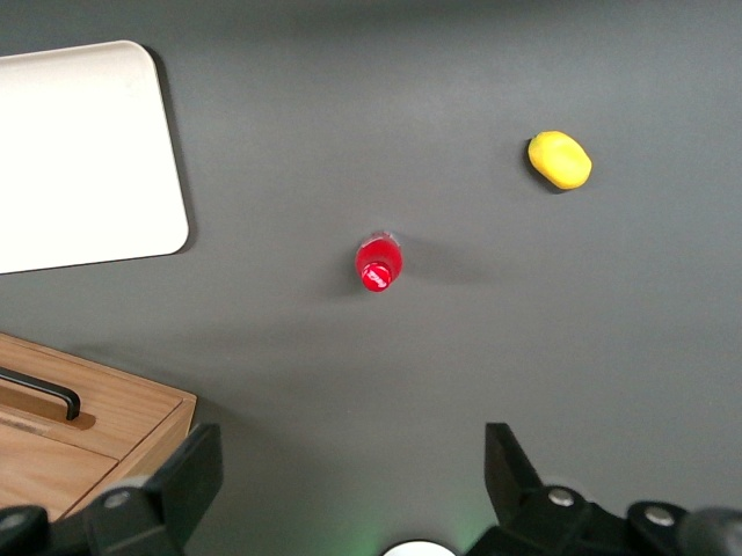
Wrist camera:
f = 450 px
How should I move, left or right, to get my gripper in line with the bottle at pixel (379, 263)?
Right.

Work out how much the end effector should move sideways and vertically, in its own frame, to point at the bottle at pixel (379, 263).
Right by 12 millimeters, up by 29 millimeters.

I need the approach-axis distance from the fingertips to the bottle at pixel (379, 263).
316 millimeters.

